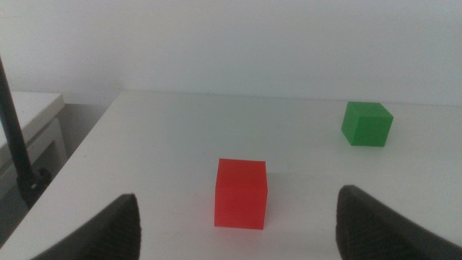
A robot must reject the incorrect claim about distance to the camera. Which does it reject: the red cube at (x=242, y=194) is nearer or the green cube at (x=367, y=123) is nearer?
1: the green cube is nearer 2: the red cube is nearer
1
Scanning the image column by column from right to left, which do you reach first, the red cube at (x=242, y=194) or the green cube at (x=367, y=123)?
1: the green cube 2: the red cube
1
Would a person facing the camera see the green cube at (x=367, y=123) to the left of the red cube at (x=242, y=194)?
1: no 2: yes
2
